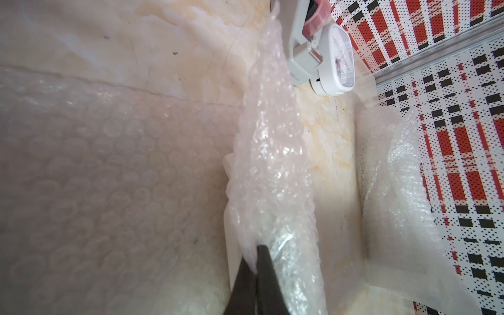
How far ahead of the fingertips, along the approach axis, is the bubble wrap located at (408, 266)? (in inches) 3.9
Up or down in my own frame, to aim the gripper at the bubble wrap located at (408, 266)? down
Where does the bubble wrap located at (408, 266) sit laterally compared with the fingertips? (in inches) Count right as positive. 8.9
